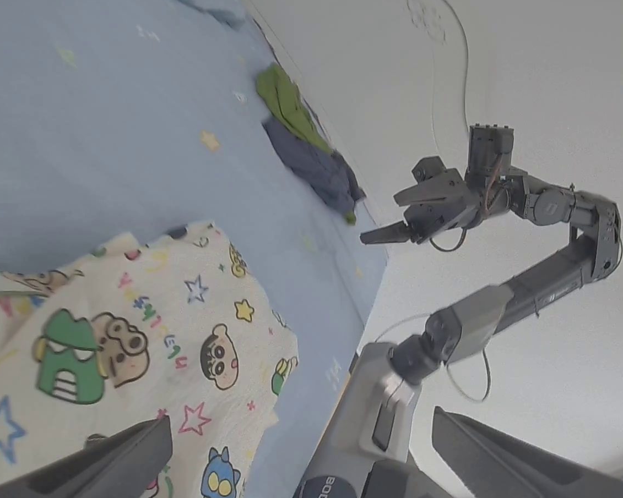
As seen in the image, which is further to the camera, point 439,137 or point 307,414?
point 439,137

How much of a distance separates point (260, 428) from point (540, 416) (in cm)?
152.6

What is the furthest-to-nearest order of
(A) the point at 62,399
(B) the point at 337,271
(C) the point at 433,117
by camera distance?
1. (C) the point at 433,117
2. (B) the point at 337,271
3. (A) the point at 62,399

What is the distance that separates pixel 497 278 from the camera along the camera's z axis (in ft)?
3.217

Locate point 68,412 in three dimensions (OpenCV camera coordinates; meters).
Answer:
(-0.115, 0.075, 0.094)

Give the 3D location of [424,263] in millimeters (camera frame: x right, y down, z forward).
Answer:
(439, 50, 1074)

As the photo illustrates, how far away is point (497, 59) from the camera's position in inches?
31.46

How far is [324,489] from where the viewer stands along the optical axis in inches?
9.45

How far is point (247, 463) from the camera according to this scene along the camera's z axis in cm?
18.6

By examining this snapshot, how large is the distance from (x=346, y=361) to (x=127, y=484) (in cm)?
42.9

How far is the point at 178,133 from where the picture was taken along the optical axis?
1.156 feet

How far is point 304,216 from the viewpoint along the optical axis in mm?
573

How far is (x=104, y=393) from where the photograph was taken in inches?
4.59

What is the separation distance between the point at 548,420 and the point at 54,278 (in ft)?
5.760

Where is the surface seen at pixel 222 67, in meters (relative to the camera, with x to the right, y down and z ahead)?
(-0.193, -0.406, 0.567)

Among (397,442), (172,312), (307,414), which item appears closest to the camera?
(172,312)

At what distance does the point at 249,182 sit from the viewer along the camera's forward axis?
44.9 cm

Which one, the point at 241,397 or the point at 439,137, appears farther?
the point at 439,137

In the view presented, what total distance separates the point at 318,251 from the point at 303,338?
20.6 centimetres

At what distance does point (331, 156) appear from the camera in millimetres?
821

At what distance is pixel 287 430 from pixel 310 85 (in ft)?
3.796

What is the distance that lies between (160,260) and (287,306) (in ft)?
0.700

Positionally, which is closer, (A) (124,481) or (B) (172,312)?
(A) (124,481)
